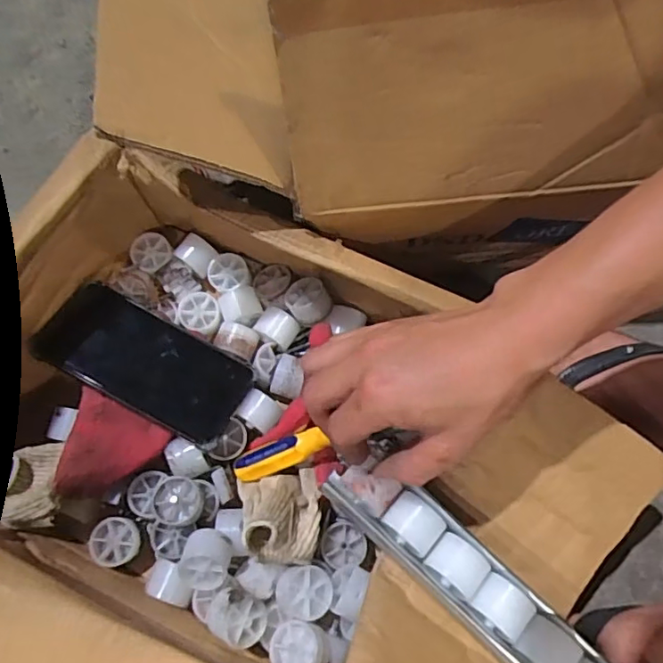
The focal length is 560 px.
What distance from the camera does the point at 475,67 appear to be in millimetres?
330

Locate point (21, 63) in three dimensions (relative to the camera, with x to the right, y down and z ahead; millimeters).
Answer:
(-351, -303, 635)

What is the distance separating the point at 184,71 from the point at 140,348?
207 mm

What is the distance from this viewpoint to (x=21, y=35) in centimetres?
64.9

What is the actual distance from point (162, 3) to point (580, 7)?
27.7 centimetres

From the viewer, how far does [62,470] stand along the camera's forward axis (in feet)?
1.297

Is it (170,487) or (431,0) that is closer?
(431,0)

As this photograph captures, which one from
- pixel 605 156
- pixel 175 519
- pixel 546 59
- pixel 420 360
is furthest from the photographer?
pixel 175 519

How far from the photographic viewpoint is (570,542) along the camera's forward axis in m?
0.388

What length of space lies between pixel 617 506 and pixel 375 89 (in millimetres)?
320

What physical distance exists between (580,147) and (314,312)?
0.732 ft

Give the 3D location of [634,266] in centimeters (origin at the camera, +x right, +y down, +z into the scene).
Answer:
(14.4, -3.1, 26.6)

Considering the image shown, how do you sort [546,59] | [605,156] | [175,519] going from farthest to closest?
[175,519]
[605,156]
[546,59]

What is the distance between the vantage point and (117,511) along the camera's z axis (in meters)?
0.434

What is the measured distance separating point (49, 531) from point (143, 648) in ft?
0.582

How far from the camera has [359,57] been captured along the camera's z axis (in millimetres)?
323

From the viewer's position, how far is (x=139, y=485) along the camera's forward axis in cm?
43.8

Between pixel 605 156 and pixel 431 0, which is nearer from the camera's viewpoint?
pixel 431 0

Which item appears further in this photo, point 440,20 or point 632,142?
point 632,142

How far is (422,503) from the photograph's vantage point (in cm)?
34.9

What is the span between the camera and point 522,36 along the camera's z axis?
0.318 meters

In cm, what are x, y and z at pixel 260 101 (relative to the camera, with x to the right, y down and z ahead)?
(-5.1, -16.5, 40.2)

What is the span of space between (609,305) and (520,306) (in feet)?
0.134
